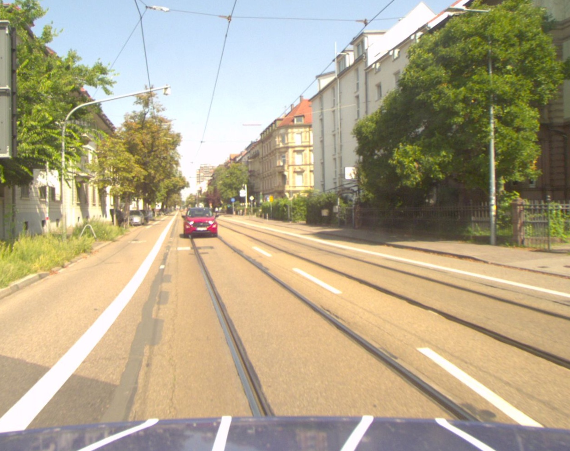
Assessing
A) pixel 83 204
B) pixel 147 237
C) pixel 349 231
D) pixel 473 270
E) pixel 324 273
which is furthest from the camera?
pixel 83 204

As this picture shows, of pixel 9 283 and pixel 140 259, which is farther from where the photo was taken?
pixel 140 259

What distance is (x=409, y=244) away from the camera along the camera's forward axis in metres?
20.5

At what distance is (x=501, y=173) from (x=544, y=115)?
19.0 feet

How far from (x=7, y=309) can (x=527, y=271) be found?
13.0 m

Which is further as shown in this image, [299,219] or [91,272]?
[299,219]

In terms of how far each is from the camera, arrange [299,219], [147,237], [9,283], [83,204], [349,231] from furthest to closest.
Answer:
1. [299,219]
2. [83,204]
3. [349,231]
4. [147,237]
5. [9,283]

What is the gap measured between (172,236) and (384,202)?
1240cm

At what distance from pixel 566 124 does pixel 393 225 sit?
29.3 feet

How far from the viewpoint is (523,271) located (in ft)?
42.2

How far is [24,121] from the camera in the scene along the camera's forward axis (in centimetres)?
1302

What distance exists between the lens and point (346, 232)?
1163 inches

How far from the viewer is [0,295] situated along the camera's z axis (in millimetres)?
7330

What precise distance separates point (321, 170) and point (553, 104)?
32.9 m

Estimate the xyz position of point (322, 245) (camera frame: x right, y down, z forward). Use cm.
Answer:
(162, 92, 2095)

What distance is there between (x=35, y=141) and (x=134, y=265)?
582 centimetres

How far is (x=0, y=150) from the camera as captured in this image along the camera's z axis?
8585mm

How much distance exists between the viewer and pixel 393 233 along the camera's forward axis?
953 inches

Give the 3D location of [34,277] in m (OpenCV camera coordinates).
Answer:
(-6.11, 1.27, 9.38)

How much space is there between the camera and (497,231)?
64.2 feet

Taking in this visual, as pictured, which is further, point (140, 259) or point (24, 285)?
point (140, 259)

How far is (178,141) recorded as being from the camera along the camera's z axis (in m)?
35.1

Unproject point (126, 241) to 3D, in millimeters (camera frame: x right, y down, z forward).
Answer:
(-8264, 826, 20474)
